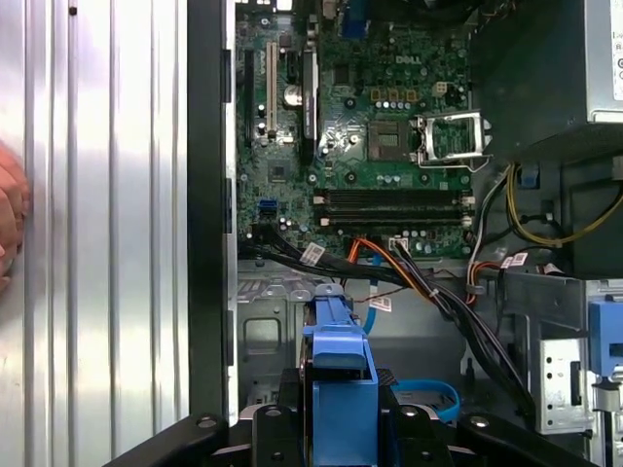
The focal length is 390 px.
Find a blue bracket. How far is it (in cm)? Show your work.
Location: (604, 313)
Endpoints: (605, 302), (605, 376)
Span in the image = 376 - 302 = 74 px
Real span ≈ 4.6 cm
Distance from the camera = focal length × real span / span in the image = 390 × 4.6 / 74 = 24.2 cm
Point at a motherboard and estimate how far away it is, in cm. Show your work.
Location: (334, 88)
Endpoints: (348, 249), (359, 20)
Span in the image = √((359 - 348)² + (249 - 20)²) = 229 px
Real span ≈ 22.6 cm
Distance from the camera = focal length × real span / span in the image = 390 × 22.6 / 229 = 38.5 cm
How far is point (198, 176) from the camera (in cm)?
21.7
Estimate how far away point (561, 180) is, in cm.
41.5
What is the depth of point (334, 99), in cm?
38.6
